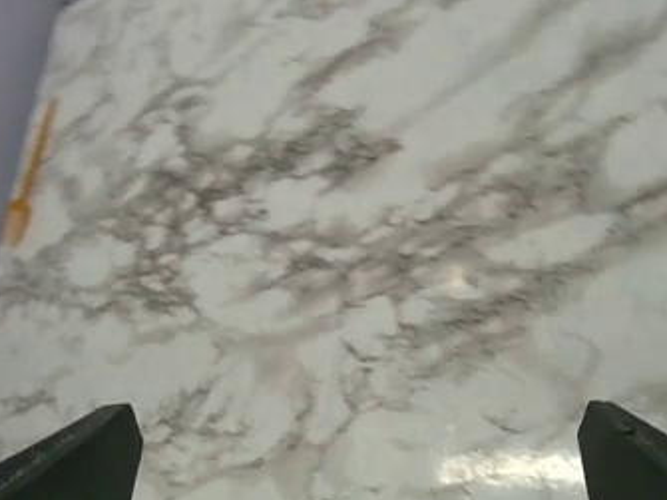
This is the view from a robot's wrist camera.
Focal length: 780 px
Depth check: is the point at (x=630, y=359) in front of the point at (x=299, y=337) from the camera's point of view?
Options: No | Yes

Yes

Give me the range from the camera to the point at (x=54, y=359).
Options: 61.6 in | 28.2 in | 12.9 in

28.2 in

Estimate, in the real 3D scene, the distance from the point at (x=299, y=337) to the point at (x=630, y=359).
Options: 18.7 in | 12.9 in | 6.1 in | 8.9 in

8.9 in

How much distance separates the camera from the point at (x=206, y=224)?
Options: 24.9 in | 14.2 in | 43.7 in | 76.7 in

24.9 in

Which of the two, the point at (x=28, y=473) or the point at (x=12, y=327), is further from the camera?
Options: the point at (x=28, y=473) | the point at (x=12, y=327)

the point at (x=12, y=327)

